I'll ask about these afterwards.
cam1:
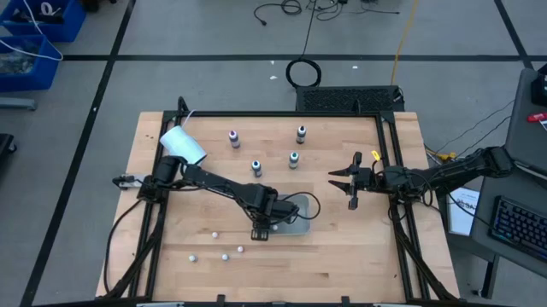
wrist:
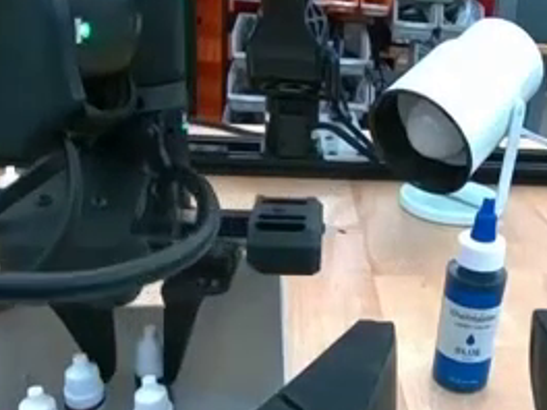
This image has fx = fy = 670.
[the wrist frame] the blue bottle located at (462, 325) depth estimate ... 0.354 metres.
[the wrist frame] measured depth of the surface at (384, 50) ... 2.142 metres.
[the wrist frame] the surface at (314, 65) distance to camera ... 0.638 metres.
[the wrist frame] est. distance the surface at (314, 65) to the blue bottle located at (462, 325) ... 0.351 metres.
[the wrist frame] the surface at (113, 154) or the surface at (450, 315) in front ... The surface at (113, 154).
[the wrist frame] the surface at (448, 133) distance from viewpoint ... 0.547 metres.
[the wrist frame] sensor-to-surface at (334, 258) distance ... 0.521 metres.
